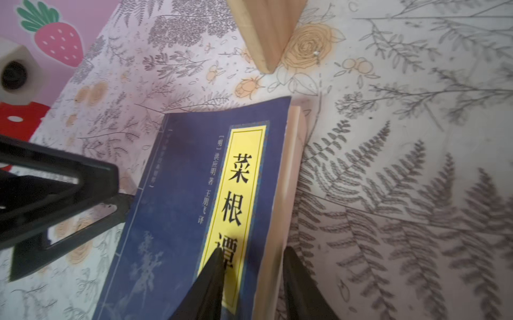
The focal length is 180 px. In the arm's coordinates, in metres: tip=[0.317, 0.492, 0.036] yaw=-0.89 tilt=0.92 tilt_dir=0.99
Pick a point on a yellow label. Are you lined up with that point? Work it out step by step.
Yellow label: at (230, 221)
Where the gripper would land, going straight down: (251, 258)
Offset right in the picture ≈ -0.011 m
Offset up in the picture ≈ 0.017 m
Picture right, in the arm's axes = (cos(yaw), sin(yaw)) = (cos(-0.89), sin(-0.89)) = (0.629, -0.777)
Picture up, in the arm's axes = (-sin(yaw), cos(yaw)) = (0.777, 0.629)
Move = offset right × picture right + offset up × picture up = -0.011 × (0.629, -0.777) + 0.017 × (0.777, 0.629) = (0.006, 0.019) m
Goal = tip + move = (0.317, 0.492) + (0.006, 0.019) = (0.323, 0.511) m
Length of the move = √(0.006² + 0.019²) = 0.01992 m
Lined up (within 0.02 m)? 0.01992 < 0.02, so yes
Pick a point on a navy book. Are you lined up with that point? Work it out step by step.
Navy book: at (203, 202)
Where the gripper would land, going straight down: (251, 258)
Offset right in the picture ≈ -0.032 m
Offset up in the picture ≈ 0.029 m
Picture right, in the arm's axes = (cos(yaw), sin(yaw)) = (cos(-0.89), sin(-0.89)) = (0.629, -0.777)
Picture up, in the arm's axes = (-sin(yaw), cos(yaw)) = (0.777, 0.629)
Move = offset right × picture right + offset up × picture up = -0.032 × (0.629, -0.777) + 0.029 × (0.777, 0.629) = (0.002, 0.043) m
Goal = tip + move = (0.317, 0.492) + (0.002, 0.043) = (0.319, 0.535) m
Length of the move = √(0.002² + 0.043²) = 0.043 m
Lined up (within 0.02 m)? 0.043 ≥ 0.02, so no
